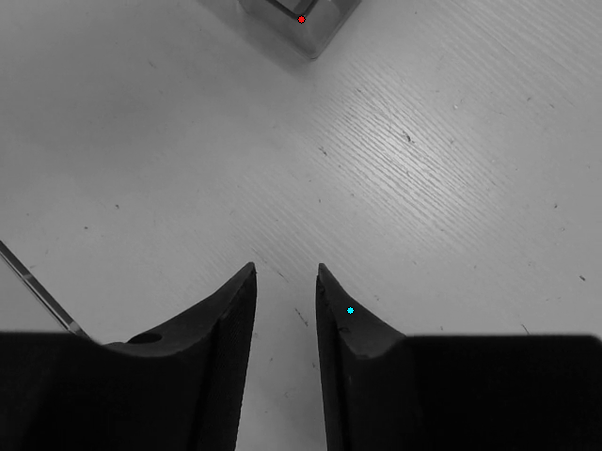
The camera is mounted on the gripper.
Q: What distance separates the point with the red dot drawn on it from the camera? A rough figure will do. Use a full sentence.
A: The z-distance from the camera to the point with the red dot drawn on it is 21 cm.
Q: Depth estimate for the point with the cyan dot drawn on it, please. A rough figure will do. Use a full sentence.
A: By my estimate, the point with the cyan dot drawn on it is 10 cm from the camera.
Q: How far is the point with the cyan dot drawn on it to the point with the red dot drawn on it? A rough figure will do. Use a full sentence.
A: Going straight from the point with the cyan dot drawn on it to the point with the red dot drawn on it covers 19 cm.
